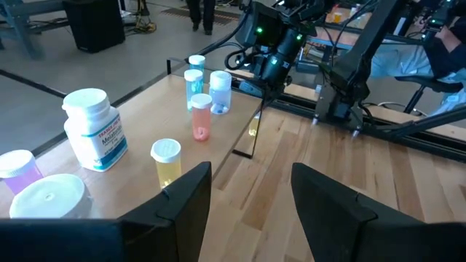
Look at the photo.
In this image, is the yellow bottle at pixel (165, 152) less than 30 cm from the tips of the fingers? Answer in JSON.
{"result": true}

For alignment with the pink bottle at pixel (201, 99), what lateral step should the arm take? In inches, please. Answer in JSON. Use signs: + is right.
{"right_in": -2.1}

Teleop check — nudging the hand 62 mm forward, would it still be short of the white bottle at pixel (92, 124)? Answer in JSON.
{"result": true}

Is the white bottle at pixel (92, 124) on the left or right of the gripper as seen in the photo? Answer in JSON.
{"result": "left"}

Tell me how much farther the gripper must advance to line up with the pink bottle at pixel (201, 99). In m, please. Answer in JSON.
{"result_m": 0.194}

